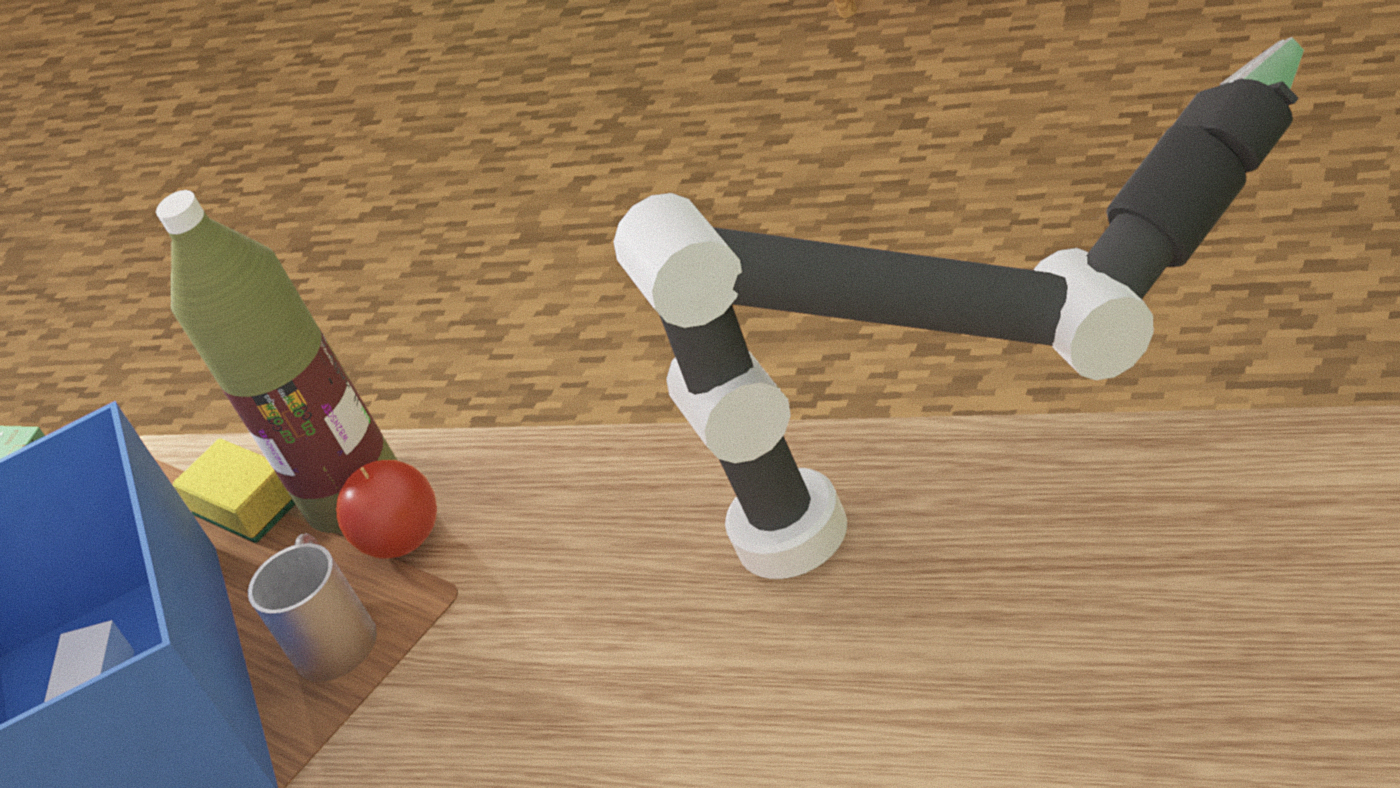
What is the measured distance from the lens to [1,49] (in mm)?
4635

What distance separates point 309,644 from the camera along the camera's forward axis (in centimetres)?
184.1

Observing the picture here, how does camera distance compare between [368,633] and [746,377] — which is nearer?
[746,377]

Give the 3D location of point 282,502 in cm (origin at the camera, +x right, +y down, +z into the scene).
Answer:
(-33.9, 8.8, 202.4)

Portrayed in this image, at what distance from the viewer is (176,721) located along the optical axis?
173.0 cm

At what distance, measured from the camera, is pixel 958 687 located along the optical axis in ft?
5.423

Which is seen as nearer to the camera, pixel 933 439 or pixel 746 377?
pixel 746 377

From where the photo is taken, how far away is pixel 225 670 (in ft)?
5.992

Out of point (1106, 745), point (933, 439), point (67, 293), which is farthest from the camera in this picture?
point (67, 293)

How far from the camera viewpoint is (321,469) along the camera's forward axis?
194.4 centimetres

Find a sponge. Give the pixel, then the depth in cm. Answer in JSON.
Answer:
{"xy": [235, 491], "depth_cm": 200.9}

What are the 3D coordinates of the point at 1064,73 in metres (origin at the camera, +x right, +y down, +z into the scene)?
(0.505, -0.444, 3.450)

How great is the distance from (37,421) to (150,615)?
1797mm

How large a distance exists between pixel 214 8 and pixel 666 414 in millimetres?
1660

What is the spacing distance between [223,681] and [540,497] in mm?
290

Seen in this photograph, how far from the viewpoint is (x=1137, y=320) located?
1.655m

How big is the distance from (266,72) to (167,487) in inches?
93.43

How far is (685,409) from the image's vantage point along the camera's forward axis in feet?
5.613
